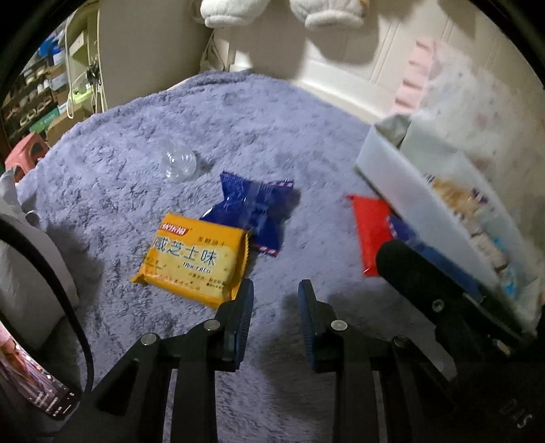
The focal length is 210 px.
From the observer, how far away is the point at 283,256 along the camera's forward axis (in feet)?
0.640

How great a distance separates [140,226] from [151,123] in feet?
0.682

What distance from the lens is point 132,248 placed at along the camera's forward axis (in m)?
0.169

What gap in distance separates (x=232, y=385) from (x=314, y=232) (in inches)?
6.35

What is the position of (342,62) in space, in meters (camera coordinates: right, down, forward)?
(0.150, -0.385, 0.344)

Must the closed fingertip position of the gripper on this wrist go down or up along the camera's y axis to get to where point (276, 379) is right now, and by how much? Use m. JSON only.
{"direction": "down", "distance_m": 0.075}

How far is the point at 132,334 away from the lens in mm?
127

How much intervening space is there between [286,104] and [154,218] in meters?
0.328

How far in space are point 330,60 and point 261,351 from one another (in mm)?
551

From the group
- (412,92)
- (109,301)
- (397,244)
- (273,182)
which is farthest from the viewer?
(412,92)

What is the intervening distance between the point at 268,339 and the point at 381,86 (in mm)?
506

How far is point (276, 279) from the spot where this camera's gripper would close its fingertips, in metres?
0.051

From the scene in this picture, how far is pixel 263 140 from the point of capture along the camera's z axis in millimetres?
282

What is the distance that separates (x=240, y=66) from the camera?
46.3cm

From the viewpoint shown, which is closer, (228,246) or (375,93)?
(228,246)

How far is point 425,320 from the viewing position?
17.1 cm

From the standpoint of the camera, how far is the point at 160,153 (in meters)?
0.240

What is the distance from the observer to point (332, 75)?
38.2 centimetres

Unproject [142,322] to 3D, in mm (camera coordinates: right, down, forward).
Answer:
(-111, 75, 136)

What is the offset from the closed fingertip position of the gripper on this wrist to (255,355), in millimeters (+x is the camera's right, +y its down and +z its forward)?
(-16, 59, 9)

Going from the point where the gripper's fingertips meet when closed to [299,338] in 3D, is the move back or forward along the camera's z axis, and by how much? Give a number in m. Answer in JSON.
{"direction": "forward", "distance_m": 0.022}

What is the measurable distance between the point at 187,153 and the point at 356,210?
0.224 metres

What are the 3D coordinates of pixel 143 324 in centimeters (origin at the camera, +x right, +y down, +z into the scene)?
(-11.0, 7.6, 13.5)

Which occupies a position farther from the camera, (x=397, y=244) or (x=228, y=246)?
(x=228, y=246)

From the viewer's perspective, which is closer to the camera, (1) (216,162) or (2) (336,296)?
(2) (336,296)

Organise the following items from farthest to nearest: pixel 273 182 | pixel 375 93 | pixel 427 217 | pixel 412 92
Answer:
pixel 375 93 → pixel 412 92 → pixel 273 182 → pixel 427 217

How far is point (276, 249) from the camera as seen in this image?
0.638 ft
